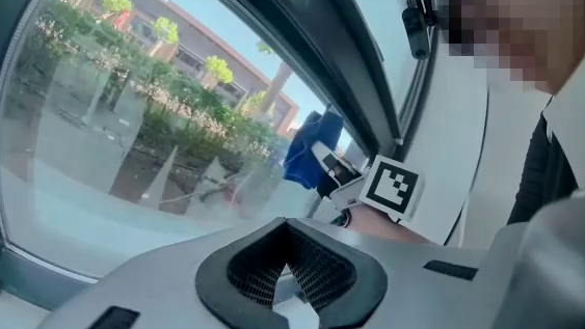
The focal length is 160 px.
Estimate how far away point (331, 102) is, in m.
0.32
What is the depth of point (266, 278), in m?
0.08
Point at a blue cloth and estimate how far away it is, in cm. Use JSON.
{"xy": [302, 168], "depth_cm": 28.3}
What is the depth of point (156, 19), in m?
0.14
